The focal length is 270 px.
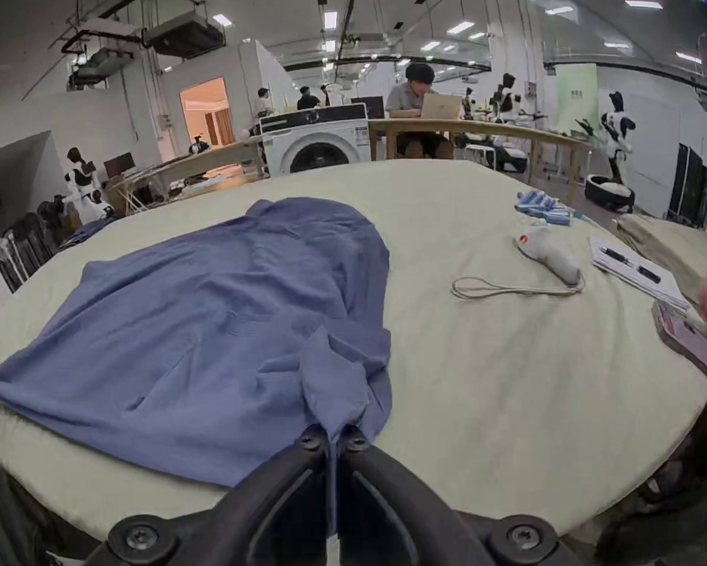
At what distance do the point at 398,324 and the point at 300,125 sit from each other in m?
1.420

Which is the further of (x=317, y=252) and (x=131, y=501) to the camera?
(x=317, y=252)

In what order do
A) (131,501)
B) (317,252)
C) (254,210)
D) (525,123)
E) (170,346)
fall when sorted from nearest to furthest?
(131,501) < (170,346) < (317,252) < (254,210) < (525,123)

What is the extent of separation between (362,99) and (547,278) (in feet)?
26.741

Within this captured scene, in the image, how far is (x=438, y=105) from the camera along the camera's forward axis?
1631mm

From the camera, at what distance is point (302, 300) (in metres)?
0.275

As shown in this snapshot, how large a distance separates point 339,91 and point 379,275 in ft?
4.838

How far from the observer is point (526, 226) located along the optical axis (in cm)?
44.5

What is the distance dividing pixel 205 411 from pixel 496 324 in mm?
258

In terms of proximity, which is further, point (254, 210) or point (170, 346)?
point (254, 210)

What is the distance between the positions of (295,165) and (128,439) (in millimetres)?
1553

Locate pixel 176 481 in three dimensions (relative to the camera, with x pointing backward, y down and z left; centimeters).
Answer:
(-12.0, 13.0, 11.6)

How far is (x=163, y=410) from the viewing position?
148 mm

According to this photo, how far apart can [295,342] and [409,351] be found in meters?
0.098

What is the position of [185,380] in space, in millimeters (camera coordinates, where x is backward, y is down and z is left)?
(-195, 83, 146)

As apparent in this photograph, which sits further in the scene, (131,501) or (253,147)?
(253,147)

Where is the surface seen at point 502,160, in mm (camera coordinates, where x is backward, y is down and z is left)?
(-3456, -1853, -2238)

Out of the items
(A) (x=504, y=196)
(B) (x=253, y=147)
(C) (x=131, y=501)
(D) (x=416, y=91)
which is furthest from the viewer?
(D) (x=416, y=91)

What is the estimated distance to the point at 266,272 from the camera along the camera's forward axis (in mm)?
313

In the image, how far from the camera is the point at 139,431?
12.8 cm

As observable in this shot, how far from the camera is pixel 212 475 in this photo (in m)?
0.116

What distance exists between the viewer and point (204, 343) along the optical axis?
0.230m

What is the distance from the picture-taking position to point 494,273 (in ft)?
1.027
